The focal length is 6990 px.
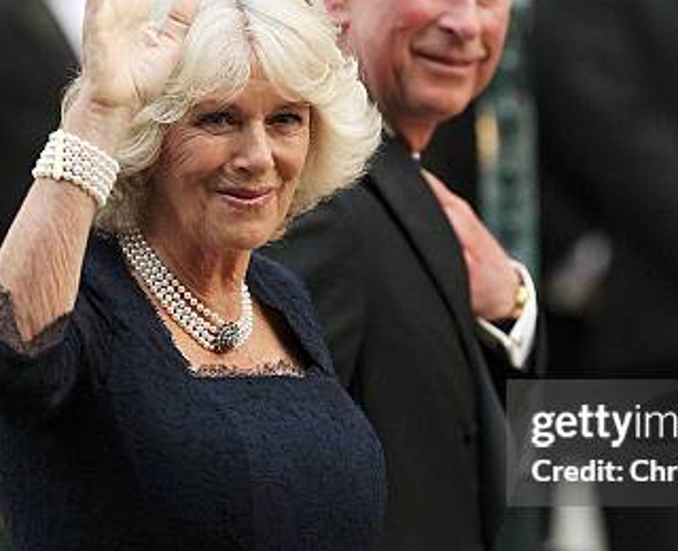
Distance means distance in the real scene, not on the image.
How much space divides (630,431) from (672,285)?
483cm

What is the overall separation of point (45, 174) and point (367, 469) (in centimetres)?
78

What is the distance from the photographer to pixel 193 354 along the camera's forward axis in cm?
820

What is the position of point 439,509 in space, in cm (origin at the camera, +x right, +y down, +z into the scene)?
(14, 32, 952)

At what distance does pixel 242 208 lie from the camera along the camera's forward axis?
26.9 ft

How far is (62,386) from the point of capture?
25.2ft

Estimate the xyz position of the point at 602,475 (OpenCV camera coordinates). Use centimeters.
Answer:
(43, 33, 1146)

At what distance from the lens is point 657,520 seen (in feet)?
50.8

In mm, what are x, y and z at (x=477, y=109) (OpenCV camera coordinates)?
(300, -359, 15092)

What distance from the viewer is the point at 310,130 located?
8.47m

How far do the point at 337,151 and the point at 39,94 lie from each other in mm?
6924

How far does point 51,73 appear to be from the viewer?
1545 centimetres

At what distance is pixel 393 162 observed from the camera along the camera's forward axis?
32.1 feet

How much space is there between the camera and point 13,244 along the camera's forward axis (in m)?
7.66

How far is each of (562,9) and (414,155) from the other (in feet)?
22.9

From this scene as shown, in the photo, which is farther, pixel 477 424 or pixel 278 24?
pixel 477 424

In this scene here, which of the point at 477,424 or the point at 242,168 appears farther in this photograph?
the point at 477,424

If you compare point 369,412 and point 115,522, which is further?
point 369,412

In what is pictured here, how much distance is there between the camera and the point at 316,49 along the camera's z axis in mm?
8305

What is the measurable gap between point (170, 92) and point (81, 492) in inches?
20.2

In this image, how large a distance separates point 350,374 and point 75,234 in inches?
67.3
